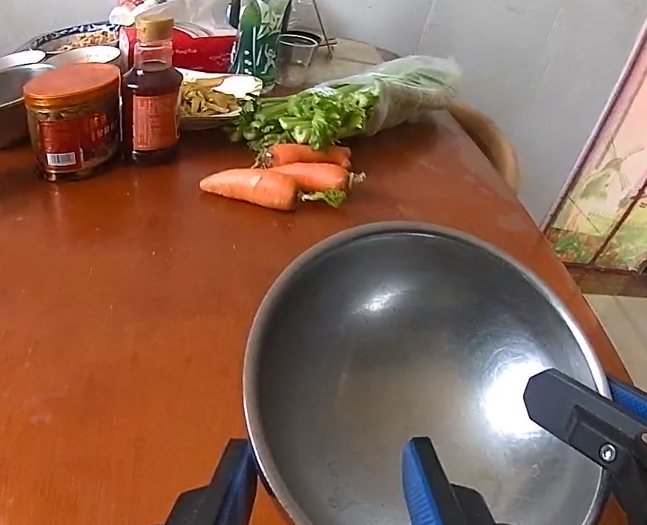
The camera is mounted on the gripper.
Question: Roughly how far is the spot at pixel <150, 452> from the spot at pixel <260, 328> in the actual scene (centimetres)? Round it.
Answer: They're about 15 centimetres apart.

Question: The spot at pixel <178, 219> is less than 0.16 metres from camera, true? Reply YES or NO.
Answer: NO

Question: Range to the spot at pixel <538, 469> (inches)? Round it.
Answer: Depth: 5 inches.

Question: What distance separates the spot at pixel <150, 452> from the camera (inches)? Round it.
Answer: 9 inches from the camera.

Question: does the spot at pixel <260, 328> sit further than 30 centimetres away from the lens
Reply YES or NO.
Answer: NO

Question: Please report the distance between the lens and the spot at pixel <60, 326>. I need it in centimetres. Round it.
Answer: Estimated at 28 centimetres.

